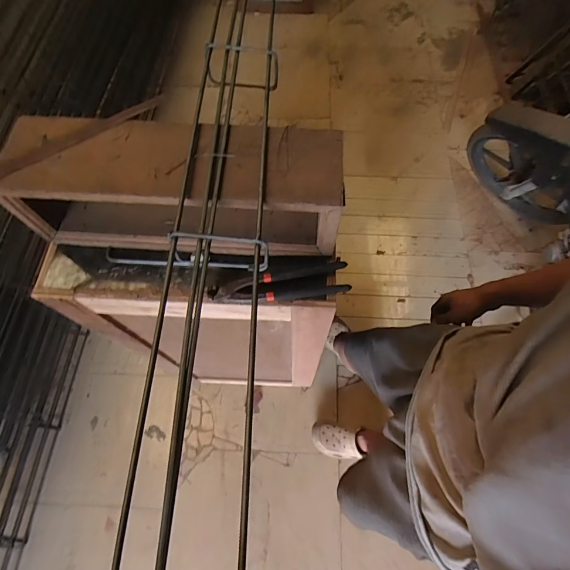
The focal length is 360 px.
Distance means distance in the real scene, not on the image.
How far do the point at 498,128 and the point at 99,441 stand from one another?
76.04 inches

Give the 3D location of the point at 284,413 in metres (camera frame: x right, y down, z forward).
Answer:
(-0.001, 0.481, 1.343)

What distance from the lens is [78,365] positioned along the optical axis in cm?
140.7

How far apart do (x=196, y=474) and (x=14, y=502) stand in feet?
2.021

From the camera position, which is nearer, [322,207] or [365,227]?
[322,207]

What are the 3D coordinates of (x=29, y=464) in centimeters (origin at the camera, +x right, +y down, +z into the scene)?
(-90.6, 63.7, 126.8)

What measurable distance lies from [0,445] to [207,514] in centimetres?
79.8

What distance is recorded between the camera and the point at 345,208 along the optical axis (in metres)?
1.707

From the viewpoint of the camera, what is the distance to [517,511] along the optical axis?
257 mm

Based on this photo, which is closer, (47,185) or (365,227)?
(47,185)

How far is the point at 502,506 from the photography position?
26.8cm

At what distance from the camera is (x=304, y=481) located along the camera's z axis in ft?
4.175

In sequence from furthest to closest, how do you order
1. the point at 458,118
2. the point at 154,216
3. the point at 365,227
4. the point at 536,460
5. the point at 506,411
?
1. the point at 458,118
2. the point at 365,227
3. the point at 154,216
4. the point at 506,411
5. the point at 536,460

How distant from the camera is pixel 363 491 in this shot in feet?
2.062

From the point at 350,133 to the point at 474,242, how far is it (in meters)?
0.828

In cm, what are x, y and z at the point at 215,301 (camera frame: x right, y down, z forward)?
(-10.7, 2.6, 55.2)

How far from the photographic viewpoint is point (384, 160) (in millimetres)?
1858

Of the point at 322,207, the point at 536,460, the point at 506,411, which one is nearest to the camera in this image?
the point at 536,460

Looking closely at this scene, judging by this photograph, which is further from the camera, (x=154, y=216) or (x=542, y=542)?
(x=154, y=216)

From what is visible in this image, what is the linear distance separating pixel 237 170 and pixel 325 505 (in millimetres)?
1214

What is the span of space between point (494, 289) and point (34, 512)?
155.8 cm

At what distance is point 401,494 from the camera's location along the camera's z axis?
49.8 centimetres

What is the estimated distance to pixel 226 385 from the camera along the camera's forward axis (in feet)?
4.582
